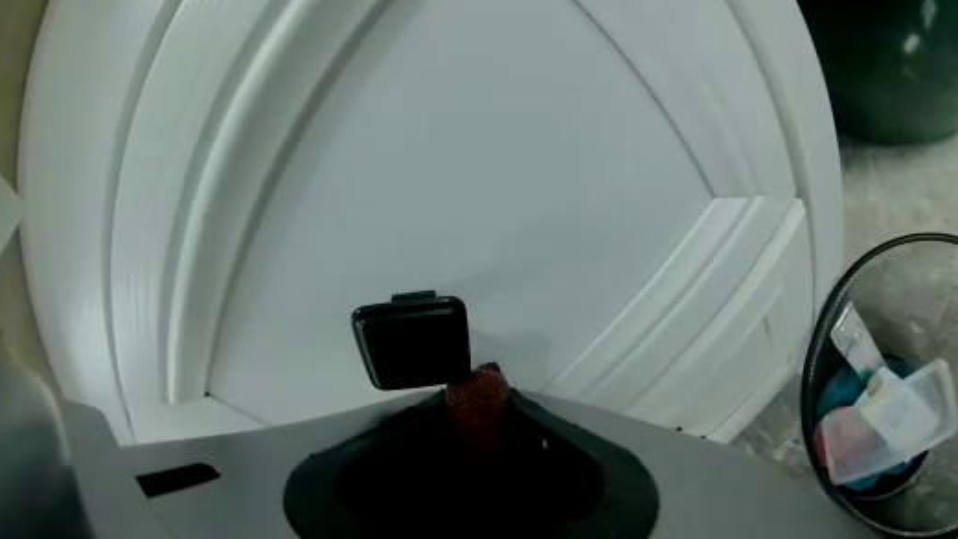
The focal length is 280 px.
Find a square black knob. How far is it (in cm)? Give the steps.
Position in the image: (410, 341)
Endpoints: (357, 347), (467, 334)
Apparent size = sqrt((467 - 357)^2 + (347 - 334)^2) = 111 px
Actual size: about 3.0 cm
Depth = focal length * actual size / apparent size = 280 * 3.0 / 111 = 7.6 cm
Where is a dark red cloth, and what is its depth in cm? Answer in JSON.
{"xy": [477, 396], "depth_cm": 9.3}
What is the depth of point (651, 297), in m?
0.093
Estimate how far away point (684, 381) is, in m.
0.099
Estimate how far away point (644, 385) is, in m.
0.101
